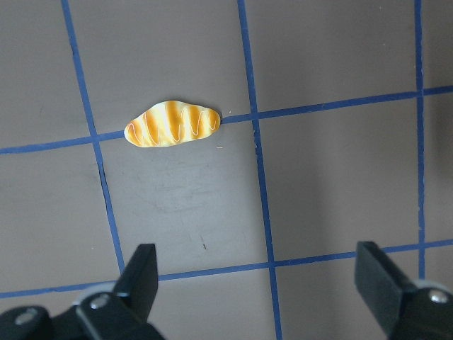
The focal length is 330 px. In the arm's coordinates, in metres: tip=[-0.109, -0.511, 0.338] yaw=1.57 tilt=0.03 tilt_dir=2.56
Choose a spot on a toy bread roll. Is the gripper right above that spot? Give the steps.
Toy bread roll: at (171, 123)
Going straight down, the gripper lands at: (241, 153)
Error right in the image ≈ -0.096 m
Error up in the image ≈ 0.048 m
Image right, in the arm's axes = (cos(yaw), sin(yaw)) = (cos(1.57), sin(1.57)) = (0.001, 1.000)
Image up, in the arm's axes = (-sin(yaw), cos(yaw)) = (-1.000, 0.001)
Move = error right × image right + error up × image up = -0.096 × (0.001, 1.000) + 0.048 × (-1.000, 0.001) = (-0.048, -0.096) m
New position = tip + move = (-0.109, -0.511) + (-0.048, -0.096) = (-0.157, -0.607) m
Distance to move = √((-0.048)² + (-0.096)²) = 0.107 m
Lined up (within 0.02 m)? 0.107 ≥ 0.02, so no
